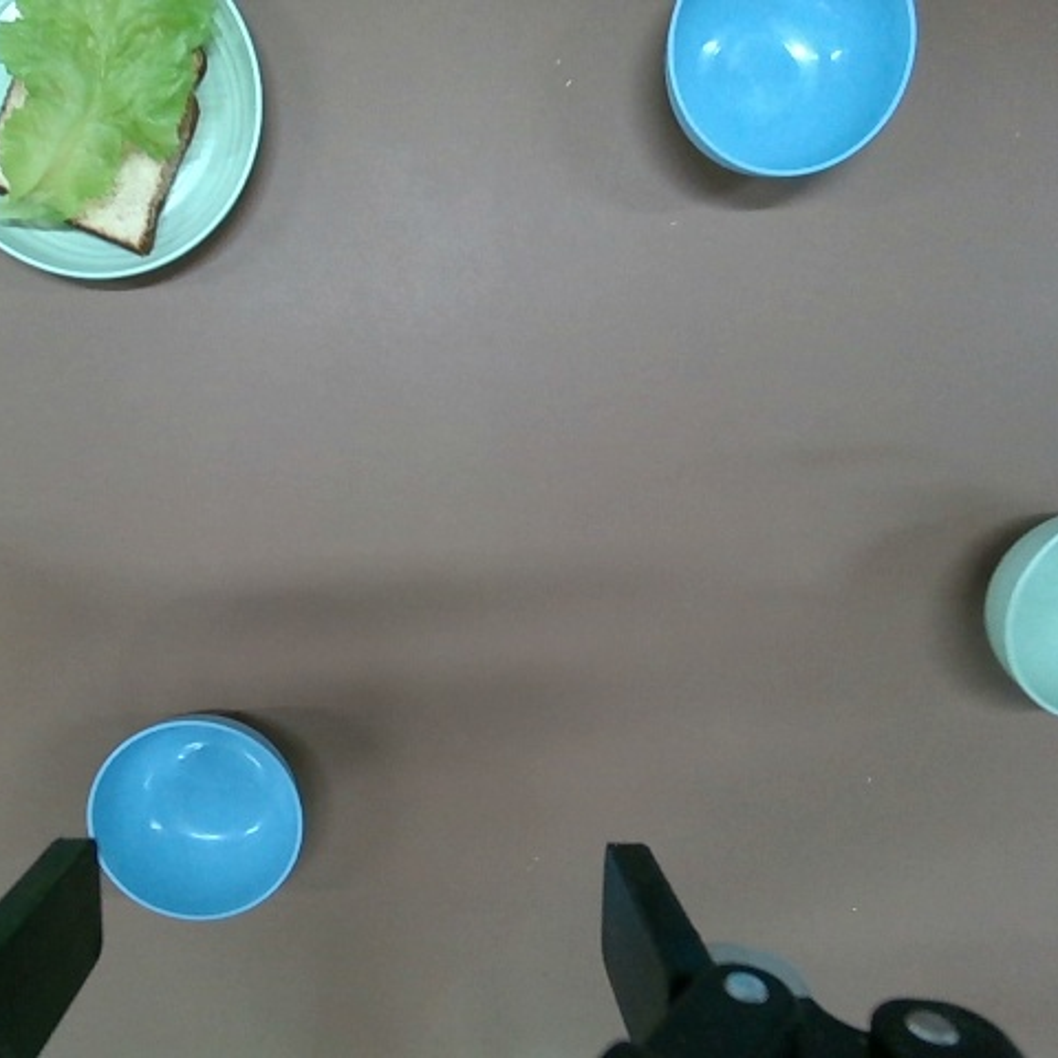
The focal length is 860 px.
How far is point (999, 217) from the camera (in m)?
0.523
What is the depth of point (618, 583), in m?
0.566
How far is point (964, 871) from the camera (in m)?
0.607
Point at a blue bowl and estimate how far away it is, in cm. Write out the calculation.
Position in the image: (783, 87)
Edge pixels: (668, 88), (904, 88)
Apparent size = 904 - 668 = 236 px
Real size: about 12.6 cm
Distance = focal length * real size / apparent size = 860 * 12.6 / 236 = 45.9 cm
